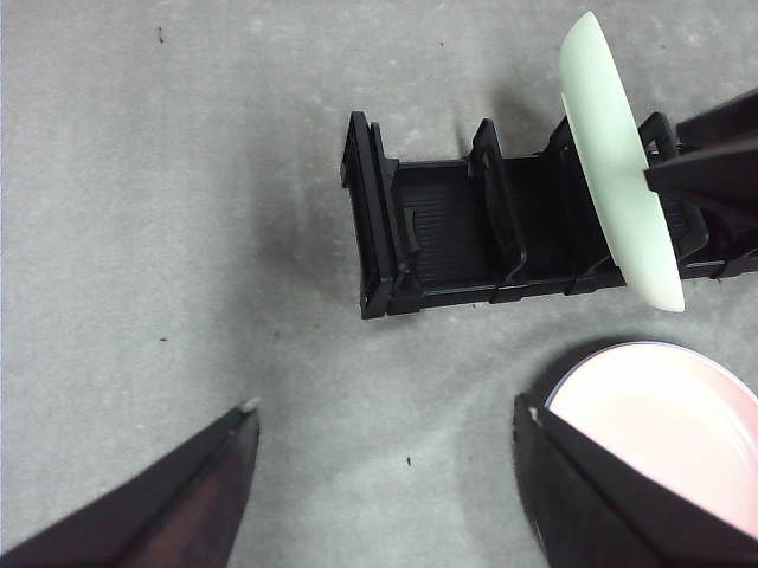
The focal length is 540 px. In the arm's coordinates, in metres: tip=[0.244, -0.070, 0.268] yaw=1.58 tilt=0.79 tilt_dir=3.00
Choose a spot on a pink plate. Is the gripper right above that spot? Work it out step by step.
Pink plate: at (665, 414)
Spot straight below the gripper: (330, 486)
Error right in the image ≈ 0.244 m
Error up in the image ≈ 0.052 m
Image right, in the arm's axes = (cos(yaw), sin(yaw)) = (cos(1.58), sin(1.58)) = (-0.009, 1.000)
Image up, in the arm's axes = (-sin(yaw), cos(yaw)) = (-1.000, -0.009)
Move = error right · image right + error up · image up = 0.244 · (-0.009, 1.000) + 0.052 · (-1.000, -0.009) = (-0.054, 0.244) m
New position = tip + move = (0.244, -0.070) + (-0.054, 0.244) = (0.190, 0.174) m
Length of the move = √((-0.054)² + 0.244²) = 0.250 m
Lined up (within 0.02 m)? 0.250 ≥ 0.02, so no
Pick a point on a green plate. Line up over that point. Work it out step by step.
Green plate: at (617, 153)
Spot straight below the gripper: (330, 486)
Error right in the image ≈ 0.132 m
Error up in the image ≈ 0.153 m
Image right, in the arm's axes = (cos(yaw), sin(yaw)) = (cos(1.58), sin(1.58)) = (-0.009, 1.000)
Image up, in the arm's axes = (-sin(yaw), cos(yaw)) = (-1.000, -0.009)
Move = error right · image right + error up · image up = 0.132 · (-0.009, 1.000) + 0.153 · (-1.000, -0.009) = (-0.154, 0.131) m
New position = tip + move = (0.244, -0.070) + (-0.154, 0.131) = (0.090, 0.061) m
Length of the move = √((-0.154)² + 0.131²) = 0.202 m
Already lined up (within 0.02 m)? 0.202 ≥ 0.02, so no
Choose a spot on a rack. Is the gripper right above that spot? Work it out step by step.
Rack: at (437, 238)
Spot straight below the gripper: (330, 486)
Error right in the image ≈ 0.073 m
Error up in the image ≈ 0.177 m
Image right, in the arm's axes = (cos(yaw), sin(yaw)) = (cos(1.58), sin(1.58)) = (-0.009, 1.000)
Image up, in the arm's axes = (-sin(yaw), cos(yaw)) = (-1.000, -0.009)
Move = error right · image right + error up · image up = 0.073 · (-0.009, 1.000) + 0.177 · (-1.000, -0.009) = (-0.178, 0.071) m
New position = tip + move = (0.244, -0.070) + (-0.178, 0.071) = (0.066, 0.001) m
Length of the move = √((-0.178)² + 0.071²) = 0.192 m
Lined up (within 0.02 m)? 0.192 ≥ 0.02, so no
